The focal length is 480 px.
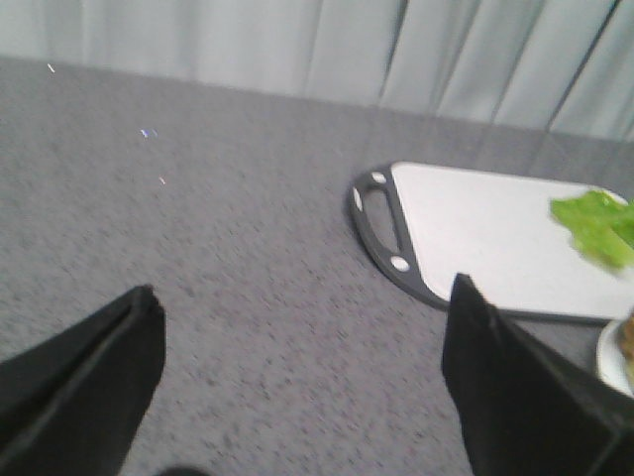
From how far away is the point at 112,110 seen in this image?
0.581 m

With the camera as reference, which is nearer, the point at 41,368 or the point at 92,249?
the point at 41,368

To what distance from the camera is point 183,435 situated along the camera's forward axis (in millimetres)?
280

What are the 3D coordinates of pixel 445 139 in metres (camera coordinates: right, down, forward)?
(0.179, -0.108, 0.685)

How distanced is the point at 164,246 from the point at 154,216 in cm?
4.1

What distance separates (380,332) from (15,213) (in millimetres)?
313

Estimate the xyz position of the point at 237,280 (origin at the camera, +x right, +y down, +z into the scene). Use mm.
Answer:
(-64, 51, 387)

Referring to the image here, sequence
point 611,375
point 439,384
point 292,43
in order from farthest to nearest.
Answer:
point 292,43, point 611,375, point 439,384

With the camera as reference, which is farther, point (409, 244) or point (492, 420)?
point (409, 244)

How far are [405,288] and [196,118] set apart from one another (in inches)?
13.63

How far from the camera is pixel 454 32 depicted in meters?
0.681

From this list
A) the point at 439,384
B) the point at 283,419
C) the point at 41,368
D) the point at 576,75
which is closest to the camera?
the point at 41,368

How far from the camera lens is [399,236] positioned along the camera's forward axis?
18.19 inches

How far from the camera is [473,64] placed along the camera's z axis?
0.713 metres

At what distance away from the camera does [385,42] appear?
68.4 centimetres

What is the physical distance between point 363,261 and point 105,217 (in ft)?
0.741

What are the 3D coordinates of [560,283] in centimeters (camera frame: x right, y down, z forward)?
(22.0, 6.1, 44.5)

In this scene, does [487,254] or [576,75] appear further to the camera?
[576,75]

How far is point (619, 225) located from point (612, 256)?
0.048 metres

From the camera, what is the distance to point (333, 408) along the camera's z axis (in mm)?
311

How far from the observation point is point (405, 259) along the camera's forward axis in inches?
17.07

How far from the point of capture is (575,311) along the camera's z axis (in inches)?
16.39

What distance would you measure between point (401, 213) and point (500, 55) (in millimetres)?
366
